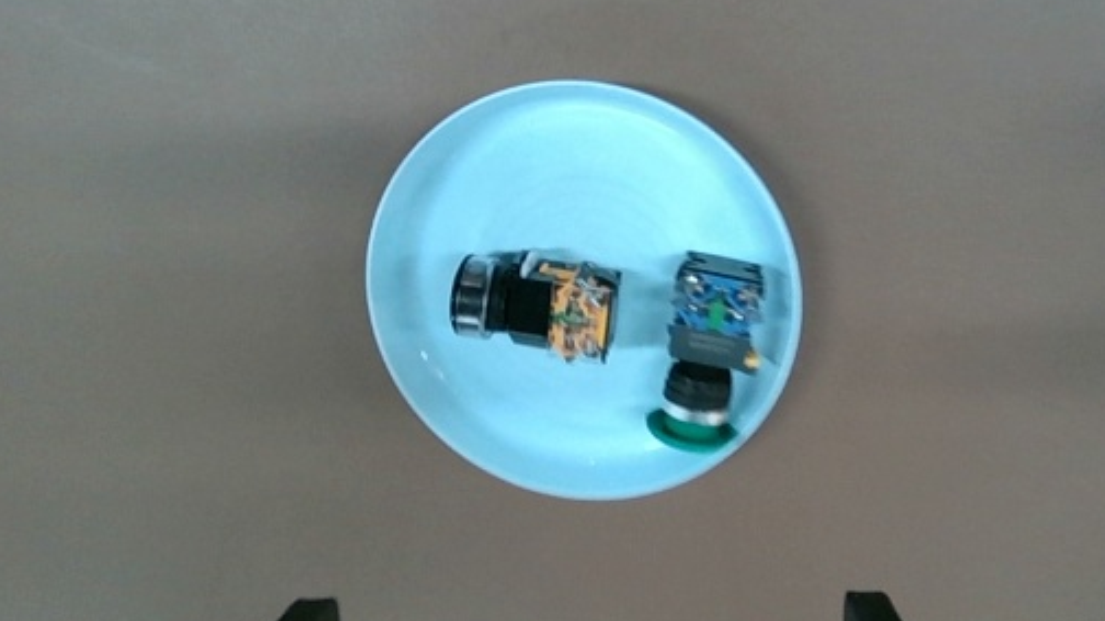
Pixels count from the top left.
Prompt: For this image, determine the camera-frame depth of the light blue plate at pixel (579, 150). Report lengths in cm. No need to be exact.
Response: Maybe 35 cm.

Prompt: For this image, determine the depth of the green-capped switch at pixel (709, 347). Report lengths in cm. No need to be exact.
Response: Maybe 34 cm.

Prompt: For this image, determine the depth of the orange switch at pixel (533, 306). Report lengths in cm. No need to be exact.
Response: Maybe 35 cm.

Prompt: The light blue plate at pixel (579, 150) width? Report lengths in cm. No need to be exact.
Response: 18 cm or so.

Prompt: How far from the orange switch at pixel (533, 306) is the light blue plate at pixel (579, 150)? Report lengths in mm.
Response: I get 67 mm.

